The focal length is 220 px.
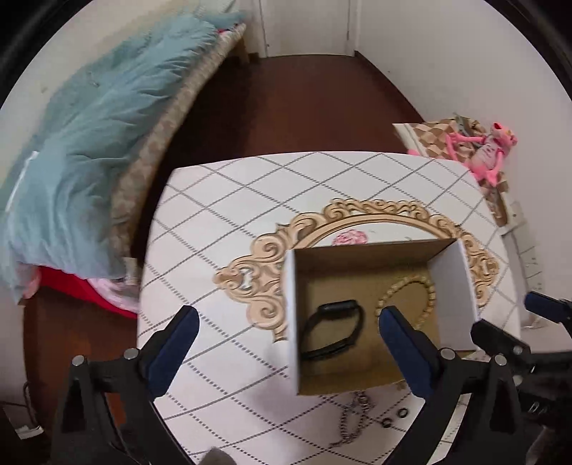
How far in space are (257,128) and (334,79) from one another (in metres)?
0.828

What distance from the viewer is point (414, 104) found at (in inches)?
37.28

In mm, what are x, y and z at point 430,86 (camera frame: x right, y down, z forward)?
(744, -817, 734)

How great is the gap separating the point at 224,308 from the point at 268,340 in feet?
0.202

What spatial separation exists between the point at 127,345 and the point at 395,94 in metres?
2.003

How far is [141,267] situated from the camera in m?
0.355

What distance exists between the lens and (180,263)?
25.7 centimetres

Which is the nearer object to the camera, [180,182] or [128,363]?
[128,363]

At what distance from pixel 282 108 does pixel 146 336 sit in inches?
49.44

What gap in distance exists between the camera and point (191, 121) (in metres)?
1.110

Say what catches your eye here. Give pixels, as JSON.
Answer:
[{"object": "black watch band", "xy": [330, 331]}, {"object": "bead bracelet", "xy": [408, 303]}]

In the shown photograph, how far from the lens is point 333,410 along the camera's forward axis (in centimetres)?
17.8

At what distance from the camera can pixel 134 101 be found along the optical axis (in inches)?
12.43

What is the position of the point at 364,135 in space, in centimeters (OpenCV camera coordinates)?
(39.1, -54.3, 96.8)

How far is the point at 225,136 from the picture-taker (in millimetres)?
1012

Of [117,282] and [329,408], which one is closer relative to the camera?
[329,408]

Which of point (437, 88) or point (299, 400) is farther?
point (437, 88)

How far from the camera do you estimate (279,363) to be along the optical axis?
0.204m
